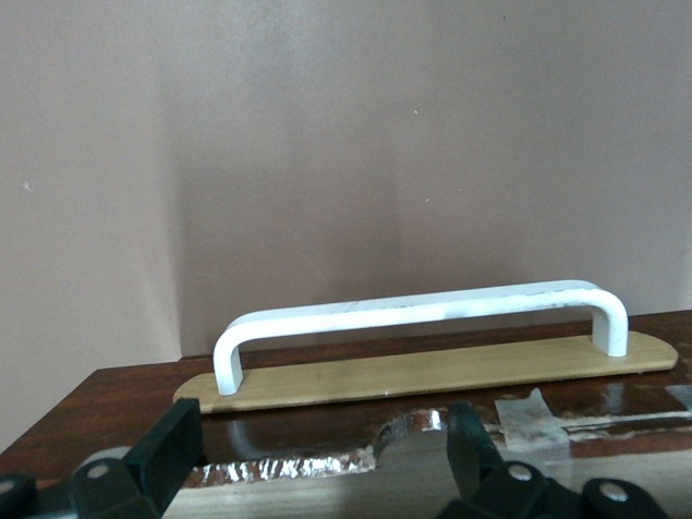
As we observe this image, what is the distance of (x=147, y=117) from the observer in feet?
0.972

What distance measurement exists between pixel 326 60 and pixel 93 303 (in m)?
0.257

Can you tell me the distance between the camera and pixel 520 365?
197 mm

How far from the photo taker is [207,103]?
29.4 cm

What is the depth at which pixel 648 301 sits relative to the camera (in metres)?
0.334

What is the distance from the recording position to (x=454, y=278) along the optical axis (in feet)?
1.079

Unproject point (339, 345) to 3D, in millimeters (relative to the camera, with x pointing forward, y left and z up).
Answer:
(253, 4, -51)

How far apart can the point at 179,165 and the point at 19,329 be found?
0.635ft

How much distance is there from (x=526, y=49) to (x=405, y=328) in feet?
0.716

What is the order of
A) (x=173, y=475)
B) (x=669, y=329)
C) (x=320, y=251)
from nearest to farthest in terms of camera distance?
(x=173, y=475) < (x=669, y=329) < (x=320, y=251)

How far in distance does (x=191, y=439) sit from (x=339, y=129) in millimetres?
224

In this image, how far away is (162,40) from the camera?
0.283 meters

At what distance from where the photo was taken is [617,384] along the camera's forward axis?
0.185 metres

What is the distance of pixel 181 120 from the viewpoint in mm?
297

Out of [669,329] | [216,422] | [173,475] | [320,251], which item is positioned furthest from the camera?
[320,251]

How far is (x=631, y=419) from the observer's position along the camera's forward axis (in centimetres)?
16.3

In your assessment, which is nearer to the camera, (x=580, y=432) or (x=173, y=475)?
(x=173, y=475)

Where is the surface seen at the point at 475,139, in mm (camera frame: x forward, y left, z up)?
(300, -92, 86)

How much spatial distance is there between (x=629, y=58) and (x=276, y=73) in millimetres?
241

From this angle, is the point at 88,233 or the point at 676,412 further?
the point at 88,233

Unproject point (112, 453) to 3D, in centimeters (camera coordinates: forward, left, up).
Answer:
(18.3, 10.2, -8.5)

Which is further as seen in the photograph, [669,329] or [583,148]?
[583,148]

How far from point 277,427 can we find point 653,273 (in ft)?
1.034
